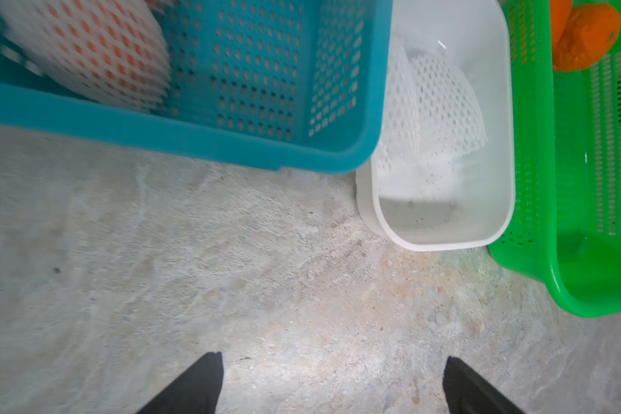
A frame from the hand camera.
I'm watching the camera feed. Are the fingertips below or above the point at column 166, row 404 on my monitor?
above
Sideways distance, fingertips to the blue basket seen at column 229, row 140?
left 5.6 cm
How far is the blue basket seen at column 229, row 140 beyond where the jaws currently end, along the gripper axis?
7.1 cm
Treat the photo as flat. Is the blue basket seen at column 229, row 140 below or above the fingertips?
above
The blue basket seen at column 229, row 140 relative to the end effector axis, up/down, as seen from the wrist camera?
up 6.4 cm
